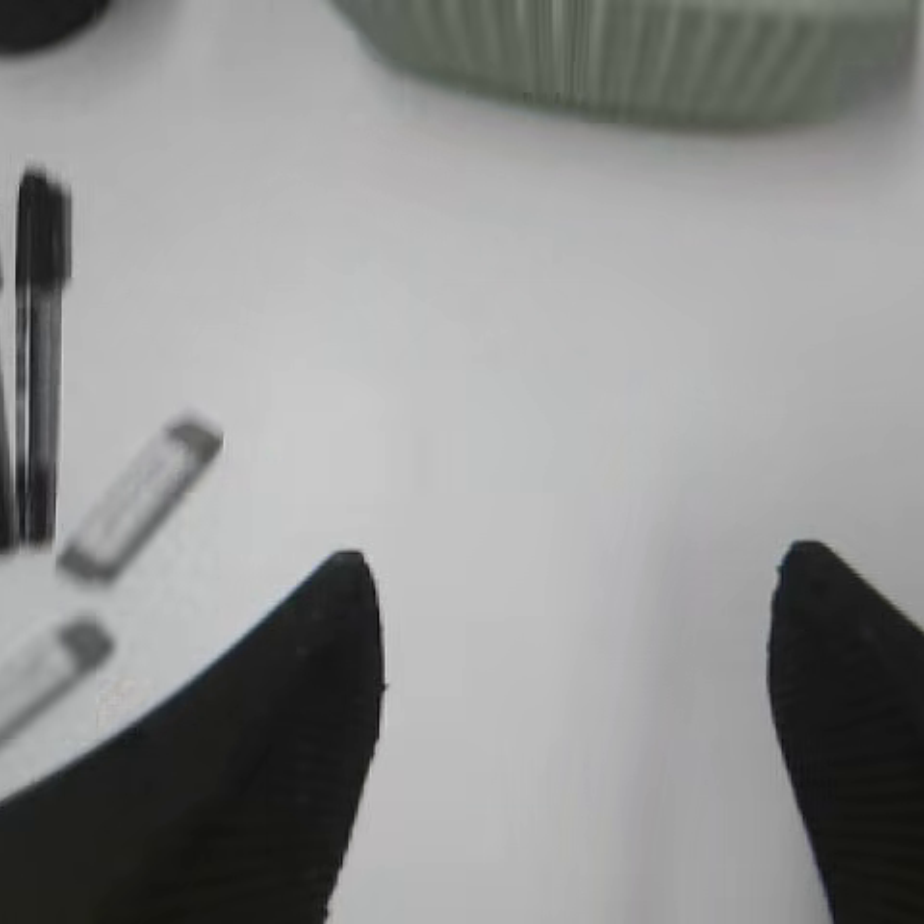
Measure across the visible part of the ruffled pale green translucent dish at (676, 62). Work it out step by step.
Physical size ≈ 18.8 cm
Opposite edges: (397, 63), (913, 63)
Size in the image = 913 − 397 = 516 px
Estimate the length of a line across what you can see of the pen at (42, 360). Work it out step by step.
Physical size ≈ 12.2 cm
Opposite edges: (42, 174), (42, 543)
Size in the image = 543 − 174 = 369 px
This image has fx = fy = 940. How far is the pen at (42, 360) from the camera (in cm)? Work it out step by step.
Distance = focal length × physical size / size in the image = 940 × 12.2 / 369 = 31.1 cm
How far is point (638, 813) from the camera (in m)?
0.295
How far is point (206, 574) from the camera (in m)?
0.300
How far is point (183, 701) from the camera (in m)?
0.083
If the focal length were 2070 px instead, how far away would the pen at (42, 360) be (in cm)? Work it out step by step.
Distance = focal length × physical size / size in the image = 2070 × 12.2 / 369 = 68.4 cm
